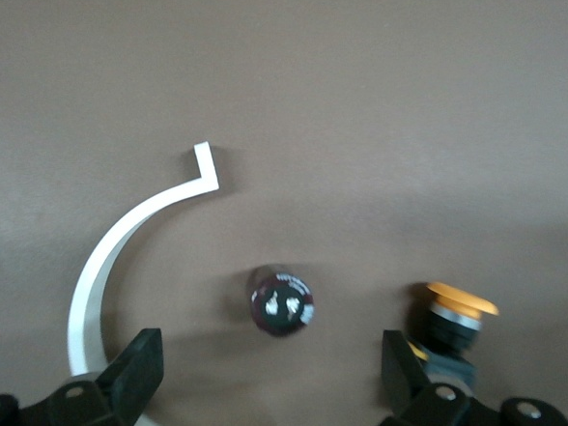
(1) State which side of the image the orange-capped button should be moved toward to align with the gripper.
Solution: Left
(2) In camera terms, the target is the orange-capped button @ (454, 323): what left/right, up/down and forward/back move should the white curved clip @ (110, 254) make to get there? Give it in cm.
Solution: 18.3 cm to the right, then 4.3 cm down, then 3.1 cm forward
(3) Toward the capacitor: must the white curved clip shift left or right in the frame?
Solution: Right
